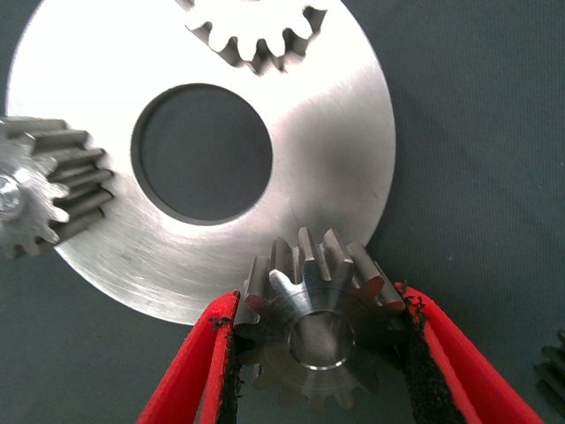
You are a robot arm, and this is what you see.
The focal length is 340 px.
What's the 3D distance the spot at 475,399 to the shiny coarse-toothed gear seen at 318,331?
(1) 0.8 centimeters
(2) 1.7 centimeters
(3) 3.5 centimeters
3

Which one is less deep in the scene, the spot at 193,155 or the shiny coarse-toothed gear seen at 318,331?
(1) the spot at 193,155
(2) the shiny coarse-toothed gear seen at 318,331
2

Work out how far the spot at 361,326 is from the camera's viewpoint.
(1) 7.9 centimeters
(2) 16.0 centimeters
1

